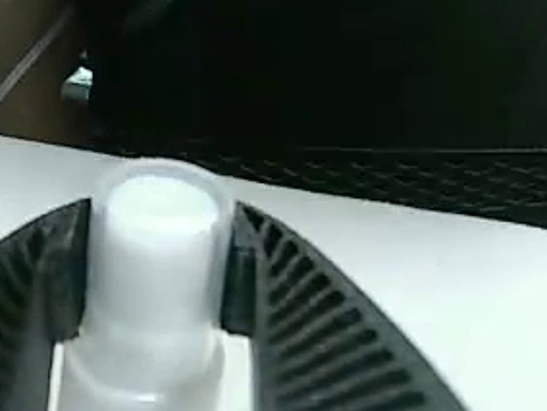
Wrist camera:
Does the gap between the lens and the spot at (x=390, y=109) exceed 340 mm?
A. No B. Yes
B.
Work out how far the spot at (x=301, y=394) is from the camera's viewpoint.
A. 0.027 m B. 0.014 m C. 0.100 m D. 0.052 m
C.
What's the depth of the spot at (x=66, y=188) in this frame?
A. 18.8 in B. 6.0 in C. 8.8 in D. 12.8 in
A.
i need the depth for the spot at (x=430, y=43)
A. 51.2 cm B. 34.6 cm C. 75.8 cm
A.
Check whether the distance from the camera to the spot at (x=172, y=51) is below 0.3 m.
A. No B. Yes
A.
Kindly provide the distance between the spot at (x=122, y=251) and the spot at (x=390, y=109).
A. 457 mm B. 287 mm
A.
